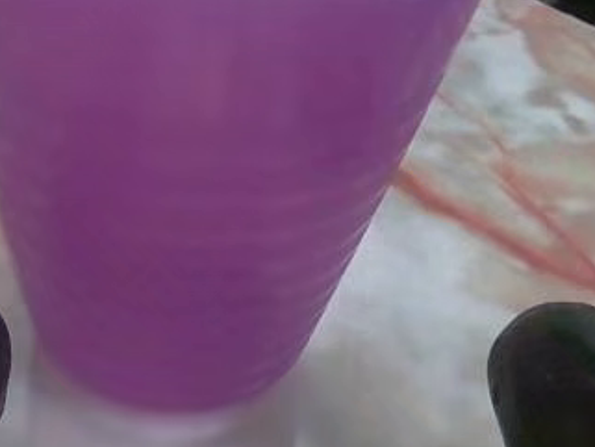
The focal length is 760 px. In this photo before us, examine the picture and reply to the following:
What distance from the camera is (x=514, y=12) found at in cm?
30.0

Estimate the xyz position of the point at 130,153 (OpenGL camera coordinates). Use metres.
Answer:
(-0.017, 0.007, -0.073)

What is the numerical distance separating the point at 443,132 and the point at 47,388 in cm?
13.7

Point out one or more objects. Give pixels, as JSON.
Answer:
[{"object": "cup", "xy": [191, 138]}]

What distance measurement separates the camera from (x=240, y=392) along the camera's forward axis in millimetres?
128

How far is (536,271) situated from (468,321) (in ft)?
0.090

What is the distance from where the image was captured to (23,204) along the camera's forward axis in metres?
0.096

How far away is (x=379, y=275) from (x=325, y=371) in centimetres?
3.2

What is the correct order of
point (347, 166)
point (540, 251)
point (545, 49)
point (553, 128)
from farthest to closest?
point (545, 49) → point (553, 128) → point (540, 251) → point (347, 166)

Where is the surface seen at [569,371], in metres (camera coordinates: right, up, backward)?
(0.030, -0.017, -0.087)

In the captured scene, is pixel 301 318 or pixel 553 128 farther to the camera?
pixel 553 128

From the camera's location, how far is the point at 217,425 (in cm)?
12.7

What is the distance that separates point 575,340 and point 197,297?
0.154 ft

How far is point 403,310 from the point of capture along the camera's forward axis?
0.520 ft

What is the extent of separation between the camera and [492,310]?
16.4 centimetres

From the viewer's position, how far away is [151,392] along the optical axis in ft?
0.397

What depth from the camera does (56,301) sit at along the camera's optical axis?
0.364 feet

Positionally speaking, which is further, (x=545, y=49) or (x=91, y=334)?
(x=545, y=49)
